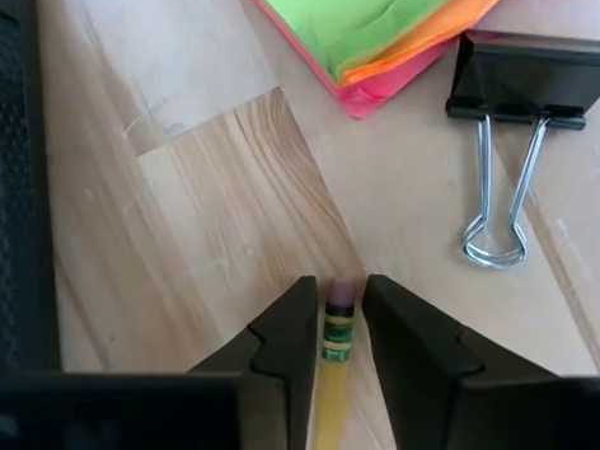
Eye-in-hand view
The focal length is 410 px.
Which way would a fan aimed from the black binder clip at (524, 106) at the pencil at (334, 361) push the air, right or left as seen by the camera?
left

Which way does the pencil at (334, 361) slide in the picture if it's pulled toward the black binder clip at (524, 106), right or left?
right

